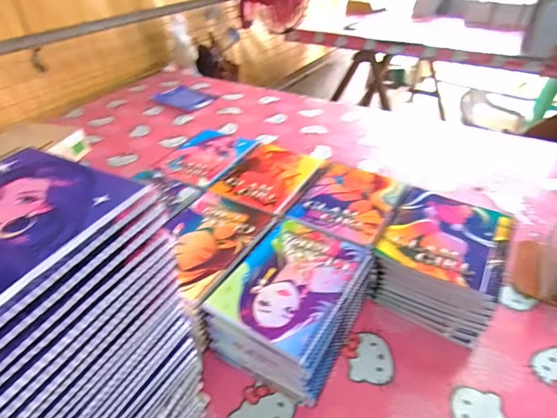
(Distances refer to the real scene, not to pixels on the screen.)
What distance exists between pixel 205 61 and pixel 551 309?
1.610m

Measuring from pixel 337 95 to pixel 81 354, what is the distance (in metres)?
2.222

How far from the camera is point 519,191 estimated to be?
2.810 feet

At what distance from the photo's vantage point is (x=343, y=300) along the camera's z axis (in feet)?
1.579

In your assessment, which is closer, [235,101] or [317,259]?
[317,259]

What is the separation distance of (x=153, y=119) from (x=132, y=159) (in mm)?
233

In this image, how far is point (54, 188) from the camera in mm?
289

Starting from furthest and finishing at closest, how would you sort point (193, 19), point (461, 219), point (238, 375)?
point (193, 19)
point (461, 219)
point (238, 375)

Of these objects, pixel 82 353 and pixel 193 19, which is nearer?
pixel 82 353

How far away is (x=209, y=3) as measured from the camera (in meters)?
1.764

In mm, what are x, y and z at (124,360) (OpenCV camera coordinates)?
(-132, 130, 311)

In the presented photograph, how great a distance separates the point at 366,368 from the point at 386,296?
0.118 metres

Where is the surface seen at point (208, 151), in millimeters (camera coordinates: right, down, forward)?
(-151, -124, 787)

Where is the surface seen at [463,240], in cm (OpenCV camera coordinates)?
(28.1, 4.7, 55.0)

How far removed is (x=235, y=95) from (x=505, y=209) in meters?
0.932

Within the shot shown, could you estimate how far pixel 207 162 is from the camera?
29.52 inches

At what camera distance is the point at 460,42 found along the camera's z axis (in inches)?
83.80

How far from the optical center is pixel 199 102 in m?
1.293

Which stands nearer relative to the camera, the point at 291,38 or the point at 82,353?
the point at 82,353

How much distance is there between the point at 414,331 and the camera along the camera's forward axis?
0.568 meters

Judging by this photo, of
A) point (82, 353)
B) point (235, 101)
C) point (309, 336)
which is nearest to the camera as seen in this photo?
point (82, 353)

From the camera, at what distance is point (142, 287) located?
0.302 meters

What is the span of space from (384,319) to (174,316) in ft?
1.182
